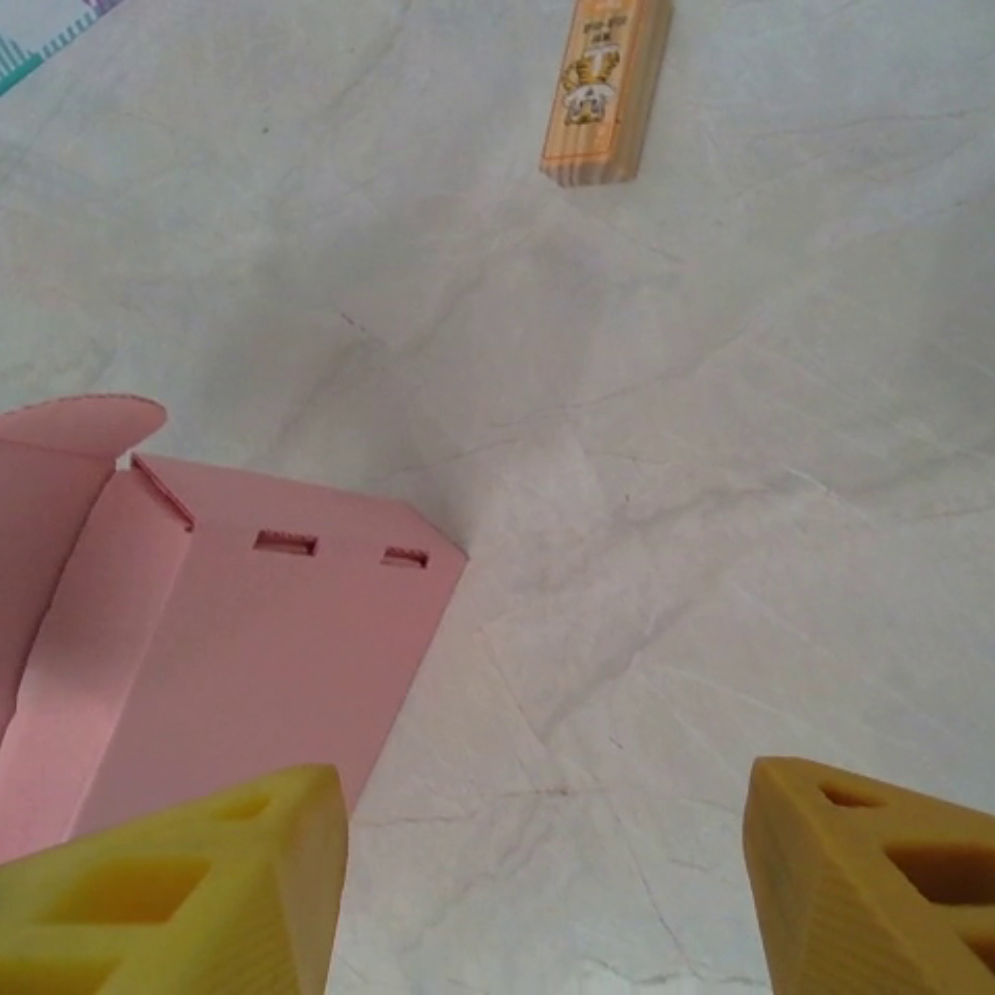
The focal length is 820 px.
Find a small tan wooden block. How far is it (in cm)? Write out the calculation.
Position in the image: (614, 42)
Endpoints: (558, 80), (651, 101)
Apparent span = √((651 − 558)² + (101 − 80)²) = 95 px
True span ≈ 3.2 cm
Depth = focal length × true span ÷ apparent span = 820 × 3.2 ÷ 95 = 27.6 cm
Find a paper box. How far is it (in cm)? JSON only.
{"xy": [112, 643], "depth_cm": 20.3}
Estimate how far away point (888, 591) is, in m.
0.20
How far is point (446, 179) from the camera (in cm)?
30.9
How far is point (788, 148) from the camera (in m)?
0.23
